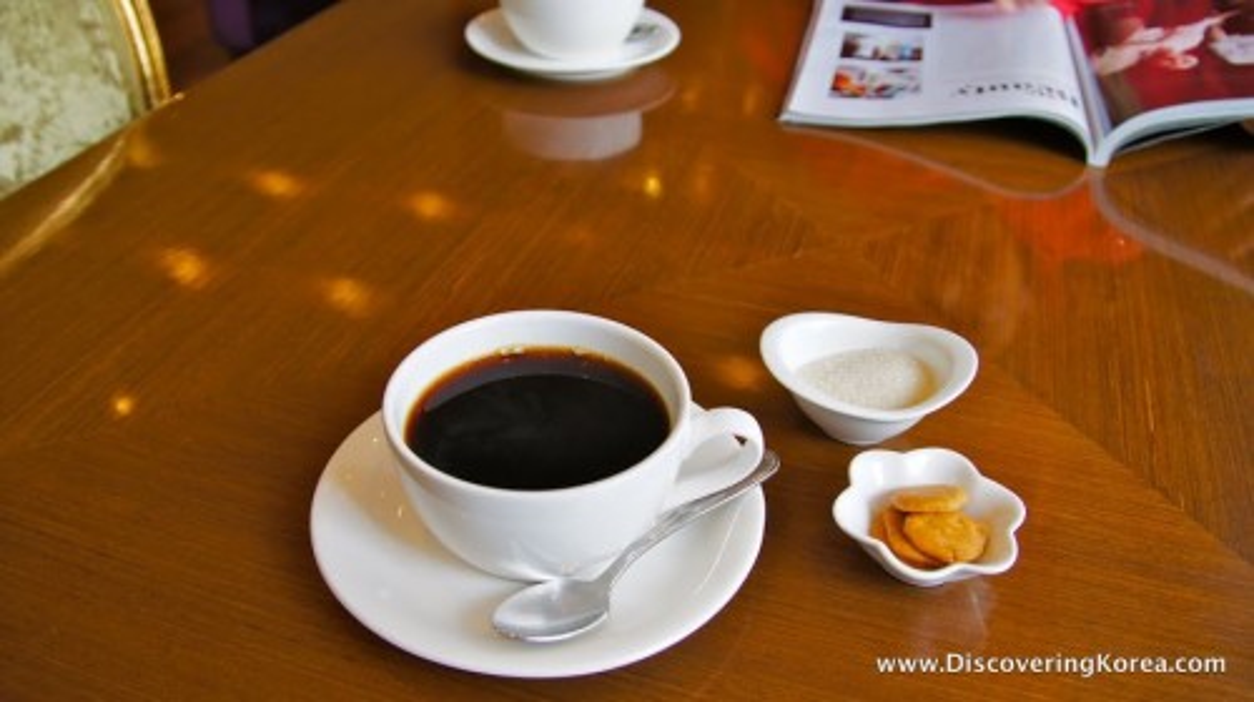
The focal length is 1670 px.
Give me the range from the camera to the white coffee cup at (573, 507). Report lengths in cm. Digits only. 52.4
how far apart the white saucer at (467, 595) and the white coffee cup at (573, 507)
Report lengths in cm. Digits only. 5.7
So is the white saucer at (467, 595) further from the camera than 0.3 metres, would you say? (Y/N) Y
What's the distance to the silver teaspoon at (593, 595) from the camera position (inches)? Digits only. 21.5
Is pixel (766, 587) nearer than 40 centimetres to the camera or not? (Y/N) N
